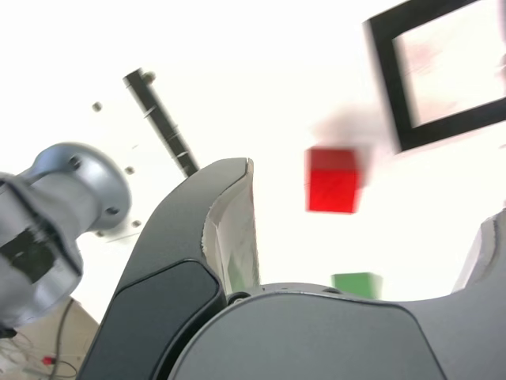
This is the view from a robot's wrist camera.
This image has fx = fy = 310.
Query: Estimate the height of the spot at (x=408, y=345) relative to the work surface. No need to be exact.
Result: Measured up from the work surface, the spot at (x=408, y=345) is at 217 millimetres.
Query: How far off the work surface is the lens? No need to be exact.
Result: The camera is 250 millimetres above the work surface.
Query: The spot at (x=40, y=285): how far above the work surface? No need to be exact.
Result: The spot at (x=40, y=285) is 111 millimetres above the work surface.
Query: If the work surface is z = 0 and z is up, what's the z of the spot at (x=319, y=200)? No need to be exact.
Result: Measured up from the work surface, the spot at (x=319, y=200) is at 40 millimetres.
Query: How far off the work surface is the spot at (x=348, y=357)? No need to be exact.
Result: Measured up from the work surface, the spot at (x=348, y=357) is at 220 millimetres.
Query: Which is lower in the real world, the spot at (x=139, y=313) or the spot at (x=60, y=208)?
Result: Of the spot at (x=139, y=313) and the spot at (x=60, y=208), the spot at (x=60, y=208) is lower.
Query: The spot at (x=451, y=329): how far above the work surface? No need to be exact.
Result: The spot at (x=451, y=329) is 213 millimetres above the work surface.
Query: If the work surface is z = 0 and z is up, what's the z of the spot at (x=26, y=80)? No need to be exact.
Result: The spot at (x=26, y=80) is 0 millimetres above the work surface.
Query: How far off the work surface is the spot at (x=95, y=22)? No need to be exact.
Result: Measured up from the work surface, the spot at (x=95, y=22) is at 0 millimetres.
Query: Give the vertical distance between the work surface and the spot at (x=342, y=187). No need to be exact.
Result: Relative to the work surface, the height of the spot at (x=342, y=187) is 40 millimetres.
